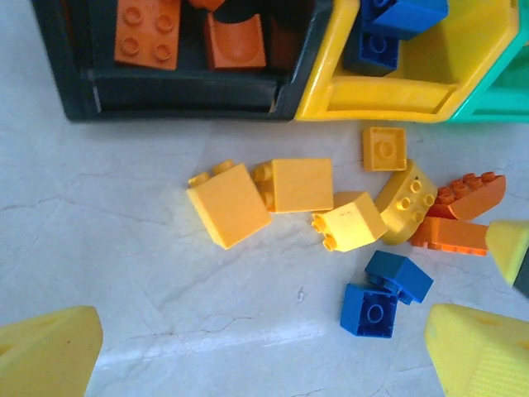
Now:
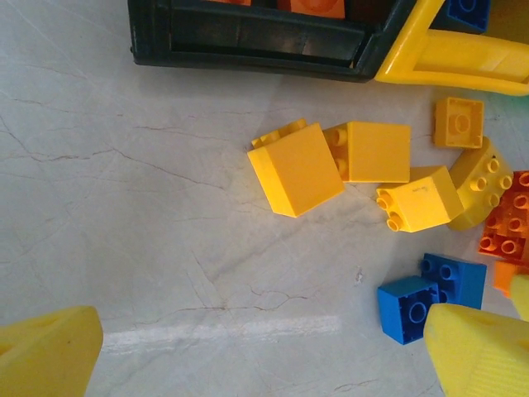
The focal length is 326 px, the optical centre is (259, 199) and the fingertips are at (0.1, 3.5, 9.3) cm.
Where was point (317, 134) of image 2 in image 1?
[242, 173]
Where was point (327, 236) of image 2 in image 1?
[267, 260]
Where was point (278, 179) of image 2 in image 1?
[209, 215]
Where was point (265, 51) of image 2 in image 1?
[190, 104]
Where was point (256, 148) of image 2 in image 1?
[191, 187]
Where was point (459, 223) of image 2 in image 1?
[390, 239]
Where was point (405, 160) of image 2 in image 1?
[327, 190]
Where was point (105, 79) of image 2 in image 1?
[48, 134]
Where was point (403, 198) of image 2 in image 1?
[333, 221]
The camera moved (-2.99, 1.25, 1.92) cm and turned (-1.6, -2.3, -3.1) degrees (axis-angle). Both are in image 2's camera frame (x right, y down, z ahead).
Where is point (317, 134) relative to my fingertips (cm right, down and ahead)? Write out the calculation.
Match in image 1: (242, 173)
Lens distortion: small
With the camera's turn undone = (242, 173) rotated by (1.6, 2.3, 3.1) degrees = (257, 163)
Shift in x = 257 − 317 = -60 px
Pixels from centre = 257 − 259 = -2 px
Depth = (focal length × move right − pixels from centre × move ahead) / shift = (326 × (-2.99) − (-2) × 1.92) / (-60) = (-974.74 − (-3.84)) / (-60) = -970.9 / (-60) = 16.2 cm
Right of the camera = (x − centre x) × depth / focal length = (317 − 259) × 16.2 / 326 = 2.9 cm
Down from the camera = (y − centre y) × depth / focal length = (134 − 199) × 16.2 / 326 = -3.2 cm
From the fingertips = (right, down, depth) − fingertips = (2.9, -3.2, 16.2) − (0.1, 3.5, 9.3) = (2.8, -6.7, 6.9) cm
If I closed now, would that point be between the fingertips? no
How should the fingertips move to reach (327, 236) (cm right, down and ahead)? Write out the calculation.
Match in image 1: (267, 260)
Lens distortion: small
With the camera's turn undone = (267, 260) rotated by (1.6, 2.3, 3.1) degrees = (277, 251)
Shift in x = 277 − 327 = -50 px
Pixels from centre = 277 − 259 = 18 px
Depth = (focal length × move right − pixels from centre × move ahead) / shift = (326 × (-2.99) − 18 × 1.92) / (-50) = (-974.74 − 34.56) / (-50) = -1009.3 / (-50) = 20.2 cm
Right of the camera = (x − centre x) × depth / focal length = (327 − 259) × 20.2 / 326 = 4.2 cm
Down from the camera = (y − centre y) × depth / focal length = (236 − 199) × 20.2 / 326 = 2.3 cm
From the fingertips = (right, down, depth) − fingertips = (4.2, 2.3, 20.2) − (0.1, 3.5, 9.3) = (4.1, -1.2, 10.9) cm
If I closed now, would that point be between the fingertips? no
